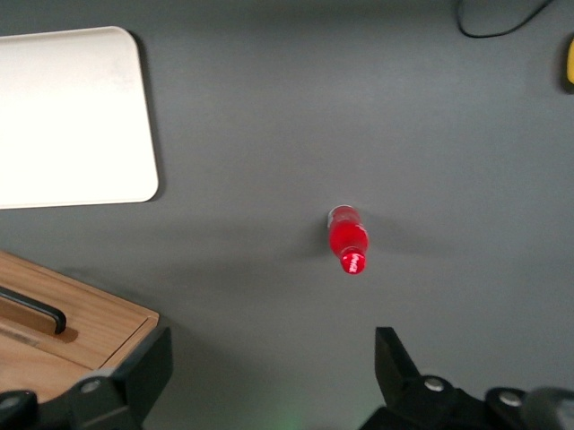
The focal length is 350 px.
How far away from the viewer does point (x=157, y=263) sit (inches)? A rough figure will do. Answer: 24 inches.
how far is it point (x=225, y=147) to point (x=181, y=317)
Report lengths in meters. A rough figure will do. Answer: 0.33 meters.
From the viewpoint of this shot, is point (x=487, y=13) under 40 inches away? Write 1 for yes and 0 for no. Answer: 1
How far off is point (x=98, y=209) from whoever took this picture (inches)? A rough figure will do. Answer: 24 inches.
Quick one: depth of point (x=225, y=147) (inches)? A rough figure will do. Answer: 22 inches.
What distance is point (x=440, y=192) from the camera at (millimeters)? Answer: 551 millimeters.
